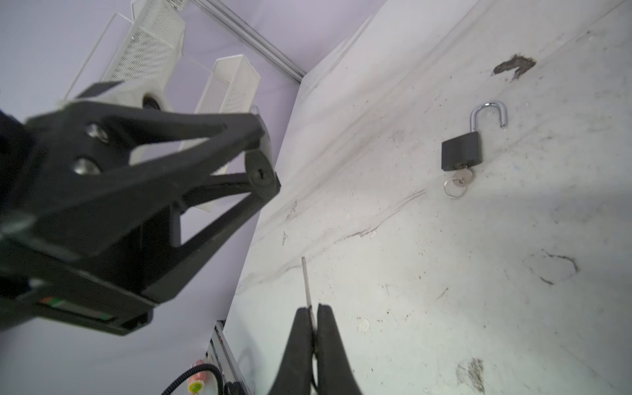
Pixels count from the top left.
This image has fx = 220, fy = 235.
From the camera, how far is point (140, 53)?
approximately 404 mm
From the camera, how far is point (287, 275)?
approximately 391 mm
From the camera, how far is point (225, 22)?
approximately 610 mm
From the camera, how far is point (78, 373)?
approximately 437 mm
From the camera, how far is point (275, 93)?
approximately 698 mm
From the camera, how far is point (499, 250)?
approximately 169 mm
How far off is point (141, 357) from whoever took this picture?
approximately 492 mm
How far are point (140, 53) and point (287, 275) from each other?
approximately 461 mm
